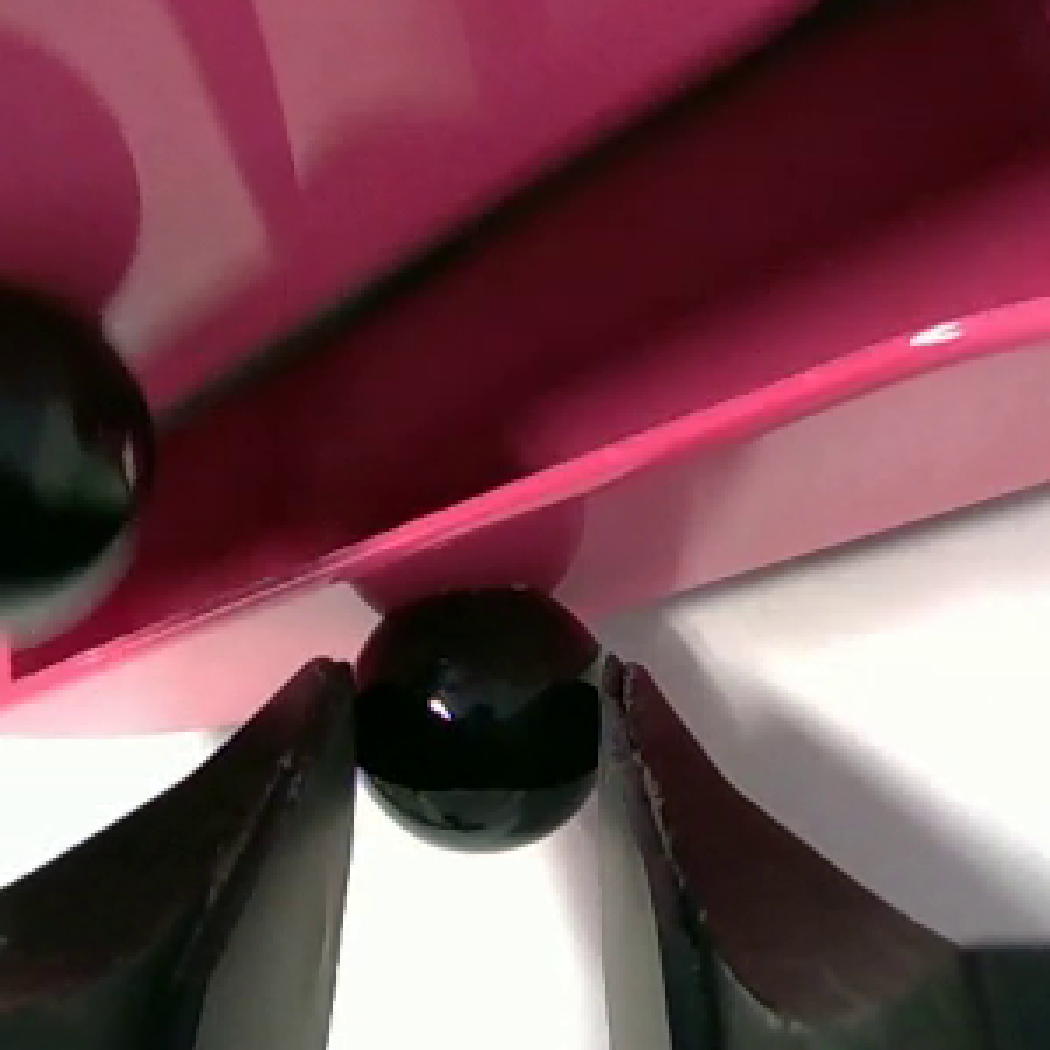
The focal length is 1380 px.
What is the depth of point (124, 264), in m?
0.130
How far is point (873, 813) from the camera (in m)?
0.153
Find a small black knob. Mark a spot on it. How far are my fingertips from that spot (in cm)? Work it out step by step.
Where the fingertips would meet: at (481, 695), depth: about 14.9 cm
Small black knob: at (481, 694), depth: about 13.9 cm
Ahead = object depth - fingertip depth = 13.9 - 14.9 = -1.0 cm
Right of the fingertips: about 0.0 cm
Down from the fingertips: about -0.1 cm
Distance = sqrt(ahead^2 + right^2 + down^2) = sqrt((-1.0)^2 + 0.0^2 + (-0.1)^2) = 1.0 cm
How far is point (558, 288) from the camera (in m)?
0.178
